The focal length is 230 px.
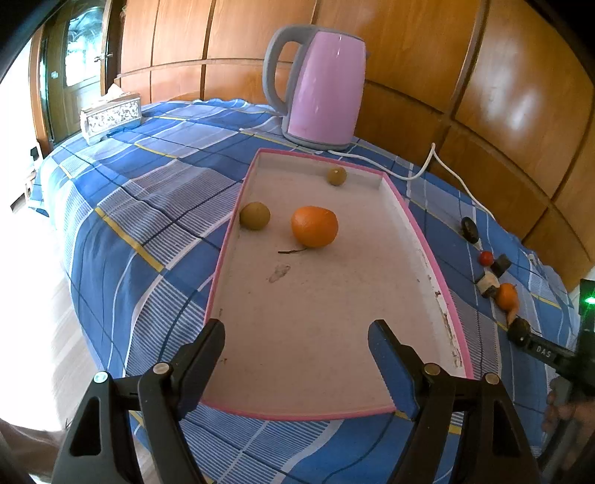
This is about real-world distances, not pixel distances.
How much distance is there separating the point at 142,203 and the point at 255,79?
0.573 m

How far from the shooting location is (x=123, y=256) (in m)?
0.173

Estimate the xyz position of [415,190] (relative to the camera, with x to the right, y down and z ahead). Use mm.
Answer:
(225, -131, 374)

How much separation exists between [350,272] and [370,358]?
8.0cm

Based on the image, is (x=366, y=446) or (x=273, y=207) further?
(x=273, y=207)

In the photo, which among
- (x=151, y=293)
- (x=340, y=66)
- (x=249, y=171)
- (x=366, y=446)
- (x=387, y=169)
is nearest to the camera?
(x=366, y=446)

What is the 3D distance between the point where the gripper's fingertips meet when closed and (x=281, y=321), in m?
0.033

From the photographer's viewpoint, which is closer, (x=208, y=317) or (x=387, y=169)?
(x=208, y=317)

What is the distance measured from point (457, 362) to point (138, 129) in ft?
2.382

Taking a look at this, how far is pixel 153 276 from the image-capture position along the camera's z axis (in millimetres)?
166

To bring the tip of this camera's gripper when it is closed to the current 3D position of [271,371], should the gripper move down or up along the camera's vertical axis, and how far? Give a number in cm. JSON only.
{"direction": "down", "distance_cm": 3.7}

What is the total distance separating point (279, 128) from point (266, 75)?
0.154m

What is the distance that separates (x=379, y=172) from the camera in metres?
0.306

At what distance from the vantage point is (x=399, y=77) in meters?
0.364

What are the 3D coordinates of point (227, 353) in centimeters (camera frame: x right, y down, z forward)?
(-4.5, 6.2, 13.7)

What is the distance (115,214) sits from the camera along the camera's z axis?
20.1 centimetres

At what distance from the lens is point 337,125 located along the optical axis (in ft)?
1.189

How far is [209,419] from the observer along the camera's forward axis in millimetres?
127

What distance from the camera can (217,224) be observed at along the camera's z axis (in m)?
0.215

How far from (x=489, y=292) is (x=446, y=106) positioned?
42.6 centimetres

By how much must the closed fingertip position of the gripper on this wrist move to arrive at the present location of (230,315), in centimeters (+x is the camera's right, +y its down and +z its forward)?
(-4.7, 0.5, 2.6)

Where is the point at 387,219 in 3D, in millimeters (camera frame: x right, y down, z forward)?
(117, -52, 272)

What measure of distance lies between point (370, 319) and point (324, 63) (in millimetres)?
394

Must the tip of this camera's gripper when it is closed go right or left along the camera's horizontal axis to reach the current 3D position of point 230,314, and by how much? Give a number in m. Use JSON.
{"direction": "left", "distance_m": 0.047}

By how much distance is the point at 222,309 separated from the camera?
158mm

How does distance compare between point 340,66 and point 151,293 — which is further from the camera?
point 340,66

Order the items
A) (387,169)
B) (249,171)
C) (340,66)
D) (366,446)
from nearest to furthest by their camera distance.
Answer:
(366,446) < (249,171) < (340,66) < (387,169)
